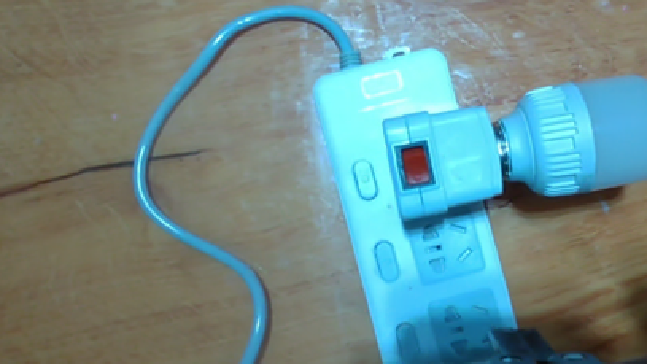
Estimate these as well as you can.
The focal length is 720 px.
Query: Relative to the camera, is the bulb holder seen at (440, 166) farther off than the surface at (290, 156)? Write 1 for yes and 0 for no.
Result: 0
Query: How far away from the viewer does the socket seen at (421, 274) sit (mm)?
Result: 354mm from the camera.
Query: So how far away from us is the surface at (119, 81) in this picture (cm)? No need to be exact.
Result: Approximately 41cm.
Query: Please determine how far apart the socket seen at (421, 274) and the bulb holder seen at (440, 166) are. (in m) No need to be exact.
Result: 0.08m
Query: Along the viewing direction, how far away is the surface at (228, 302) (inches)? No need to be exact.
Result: 16in, roughly.
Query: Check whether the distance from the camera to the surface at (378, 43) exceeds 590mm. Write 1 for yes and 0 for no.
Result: 0
